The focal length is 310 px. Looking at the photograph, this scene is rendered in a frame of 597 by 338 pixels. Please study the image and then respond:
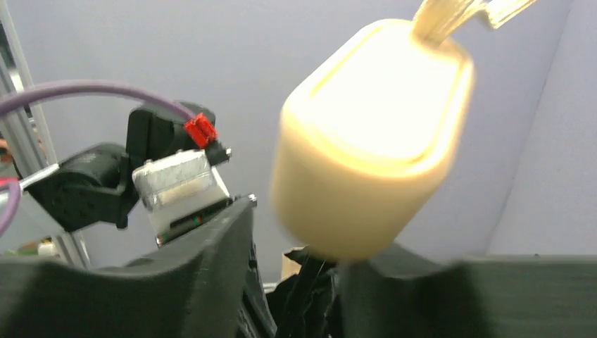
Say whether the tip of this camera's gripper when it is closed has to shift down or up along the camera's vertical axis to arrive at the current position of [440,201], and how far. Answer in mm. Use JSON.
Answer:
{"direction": "down", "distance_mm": 63}

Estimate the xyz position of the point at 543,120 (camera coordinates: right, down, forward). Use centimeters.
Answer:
(50.6, -10.1, 64.0)

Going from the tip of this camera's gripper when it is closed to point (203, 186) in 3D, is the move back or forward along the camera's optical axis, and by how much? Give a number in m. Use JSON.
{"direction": "forward", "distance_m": 0.043}

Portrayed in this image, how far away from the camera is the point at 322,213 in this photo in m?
0.070

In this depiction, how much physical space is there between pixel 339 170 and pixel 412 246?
2.607ft

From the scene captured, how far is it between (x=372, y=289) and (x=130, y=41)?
0.618 m

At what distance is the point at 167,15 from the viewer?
522mm

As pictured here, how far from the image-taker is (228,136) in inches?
24.48

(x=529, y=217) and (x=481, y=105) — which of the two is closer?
(x=481, y=105)

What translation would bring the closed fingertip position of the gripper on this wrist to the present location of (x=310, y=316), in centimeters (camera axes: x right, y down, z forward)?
(1.3, 14.4, 18.3)

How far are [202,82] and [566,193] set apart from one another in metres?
0.739

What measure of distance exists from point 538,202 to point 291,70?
601mm

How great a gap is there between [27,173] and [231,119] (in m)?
0.392

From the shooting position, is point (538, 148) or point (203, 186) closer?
point (203, 186)

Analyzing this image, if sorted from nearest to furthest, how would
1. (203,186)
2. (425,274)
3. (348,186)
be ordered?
1. (425,274)
2. (348,186)
3. (203,186)

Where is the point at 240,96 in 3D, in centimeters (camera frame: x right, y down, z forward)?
(-12.3, -13.8, 58.9)

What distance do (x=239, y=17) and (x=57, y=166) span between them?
1.249ft

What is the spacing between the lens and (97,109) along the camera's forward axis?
578mm

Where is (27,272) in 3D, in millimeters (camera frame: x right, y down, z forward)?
(-31, 12, 34)

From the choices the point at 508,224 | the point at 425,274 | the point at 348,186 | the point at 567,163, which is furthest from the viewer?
the point at 508,224

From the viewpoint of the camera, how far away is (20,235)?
289 mm

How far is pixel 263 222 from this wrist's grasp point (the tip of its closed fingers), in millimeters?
572

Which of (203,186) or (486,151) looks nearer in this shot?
(203,186)

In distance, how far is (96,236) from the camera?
2.250 ft

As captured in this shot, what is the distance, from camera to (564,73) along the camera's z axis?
1.925 ft

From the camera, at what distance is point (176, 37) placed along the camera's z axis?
1.763 feet

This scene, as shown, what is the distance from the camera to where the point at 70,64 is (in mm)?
541
